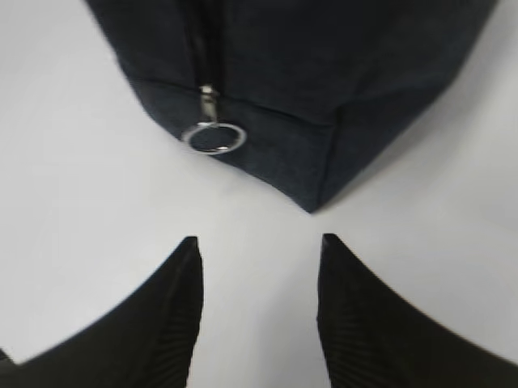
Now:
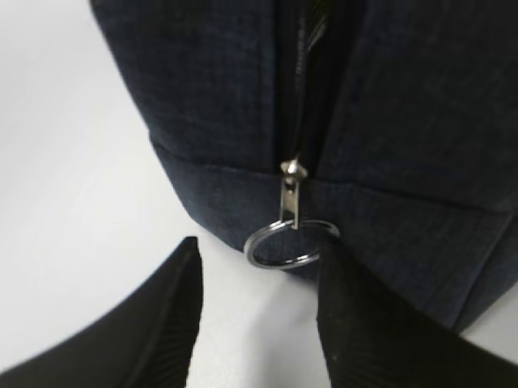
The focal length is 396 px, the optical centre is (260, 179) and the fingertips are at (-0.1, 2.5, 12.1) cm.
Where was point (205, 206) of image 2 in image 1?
[158, 110]
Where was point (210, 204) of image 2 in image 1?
[161, 109]
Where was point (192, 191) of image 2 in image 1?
[148, 100]
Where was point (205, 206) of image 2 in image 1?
[157, 110]
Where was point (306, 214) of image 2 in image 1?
[221, 119]
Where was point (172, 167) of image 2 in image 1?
[133, 83]
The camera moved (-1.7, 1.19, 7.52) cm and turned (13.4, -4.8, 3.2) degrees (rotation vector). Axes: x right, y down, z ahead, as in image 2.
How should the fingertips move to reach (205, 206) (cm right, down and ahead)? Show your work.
In image 1: (158, 110)
Lens distortion: small
Corrected for the turn = (158, 110) rotated by (-13.4, 4.8, -3.2) degrees = (193, 208)
Shift in x = 193 - 205 = -12 px
Pixels from centre = 193 - 260 = -67 px
Depth = (focal length × move right - pixels from centre × move ahead) / shift = (396 × (-1.7) - (-67) × 7.52) / (-12) = (-673.2 - (-503.84)) / (-12) = -169.36 / (-12) = 14.1 cm
Right of the camera = (x - centre x) × depth / focal length = (205 - 260) × 14.1 / 396 = -2.0 cm
Down from the camera = (y - centre y) × depth / focal length = (206 - 179) × 14.1 / 396 = 1.0 cm
Offset = (right, down, depth) - fingertips = (-2.0, 1.0, 14.1) - (-0.1, 2.5, 12.1) = (-1.9, -1.5, 2.0) cm
Between the fingers? no
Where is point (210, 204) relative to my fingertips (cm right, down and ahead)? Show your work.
In image 1: (161, 109)
Lens distortion: small
Corrected for the turn = (161, 109) rotated by (-13.4, 4.8, -3.2) degrees = (196, 207)
Shift in x = 196 - 210 = -14 px
Pixels from centre = 196 - 260 = -64 px
Depth = (focal length × move right - pixels from centre × move ahead) / shift = (396 × (-1.7) - (-64) × 7.52) / (-14) = (-673.2 - (-481.28)) / (-14) = -191.92 / (-14) = 13.7 cm
Right of the camera = (x - centre x) × depth / focal length = (210 - 260) × 13.7 / 396 = -1.7 cm
Down from the camera = (y - centre y) × depth / focal length = (204 - 179) × 13.7 / 396 = 0.9 cm
Offset = (right, down, depth) - fingertips = (-1.7, 0.9, 13.7) - (-0.1, 2.5, 12.1) = (-1.6, -1.6, 1.6) cm
Between the fingers? no
